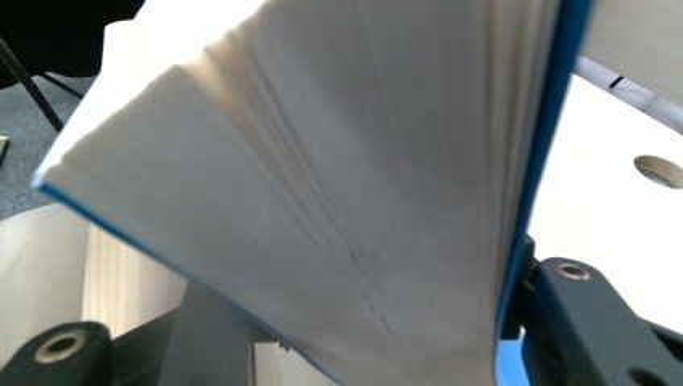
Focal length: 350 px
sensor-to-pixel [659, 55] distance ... 1.33 m
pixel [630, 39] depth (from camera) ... 1.34 m
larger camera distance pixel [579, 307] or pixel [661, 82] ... Pixel [661, 82]
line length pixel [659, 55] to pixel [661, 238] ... 1.52 m
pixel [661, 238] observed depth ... 0.29 m
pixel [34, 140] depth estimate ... 1.36 m
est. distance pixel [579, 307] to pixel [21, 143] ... 1.81 m
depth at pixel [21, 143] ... 1.34 m
